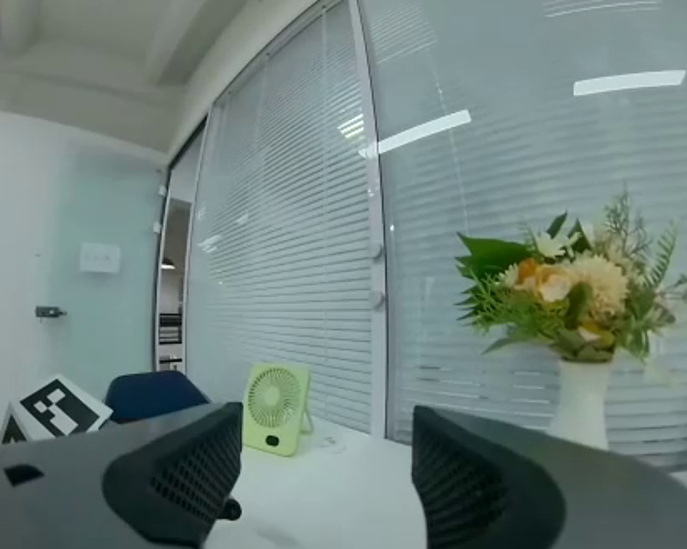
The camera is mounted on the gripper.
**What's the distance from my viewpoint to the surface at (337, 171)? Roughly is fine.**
0.62 m

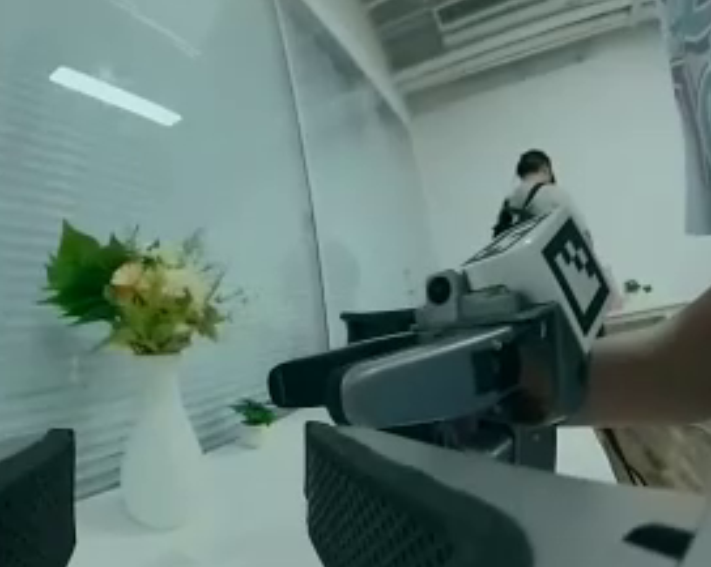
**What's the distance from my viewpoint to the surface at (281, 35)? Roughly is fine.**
1.22 m

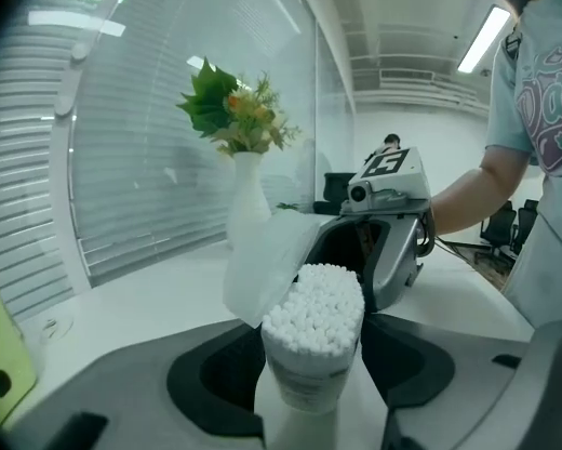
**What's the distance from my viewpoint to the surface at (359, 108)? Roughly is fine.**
2.63 m

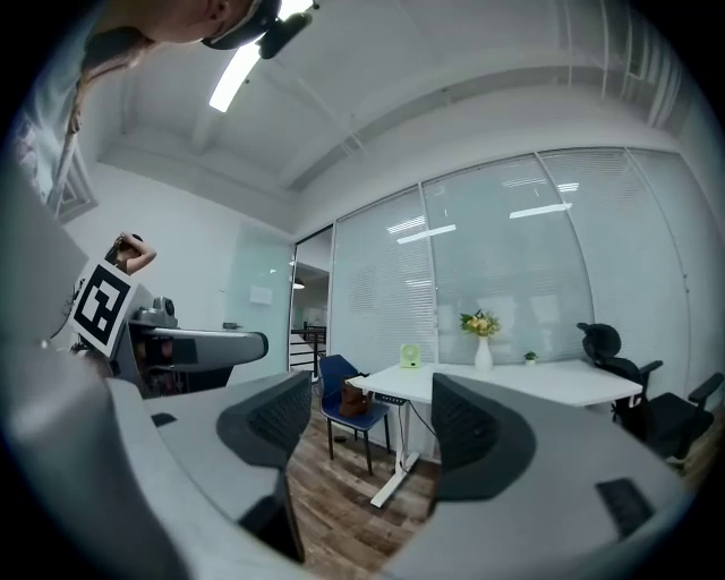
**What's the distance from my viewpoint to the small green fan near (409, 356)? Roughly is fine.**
1.06 m

